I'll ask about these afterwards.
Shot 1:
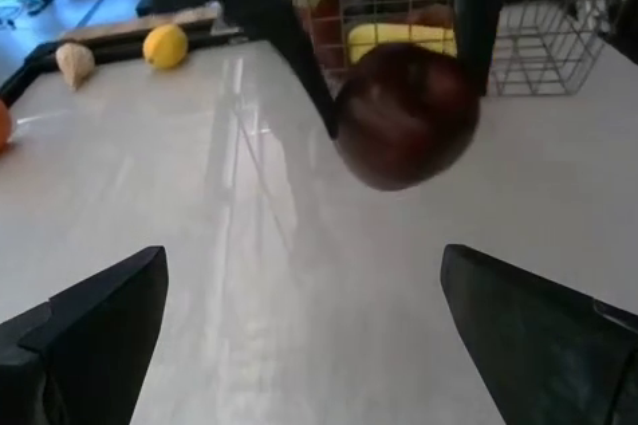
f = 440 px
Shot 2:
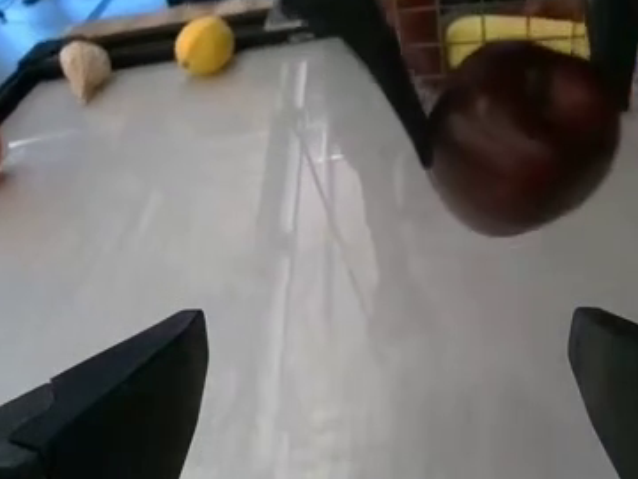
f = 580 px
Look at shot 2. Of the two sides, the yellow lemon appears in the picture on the left.
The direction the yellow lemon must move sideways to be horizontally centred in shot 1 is right.
